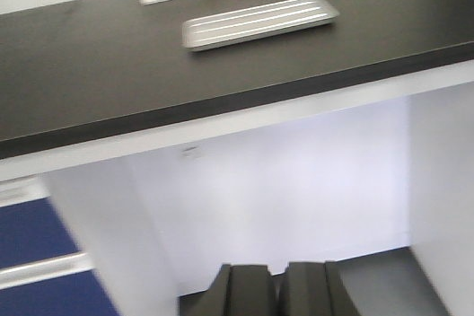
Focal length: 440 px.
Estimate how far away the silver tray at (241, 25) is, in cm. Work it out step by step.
True span ≈ 24.5 cm
Opposite edges: (183, 37), (332, 7)
Span in the image = √((332 − 183)² + (37 − 7)²) = 152 px
Distance = focal length × true span / span in the image = 440 × 24.5 / 152 = 70.9 cm
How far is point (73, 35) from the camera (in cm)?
83.1
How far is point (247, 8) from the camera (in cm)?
79.3
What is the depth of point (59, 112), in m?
0.552
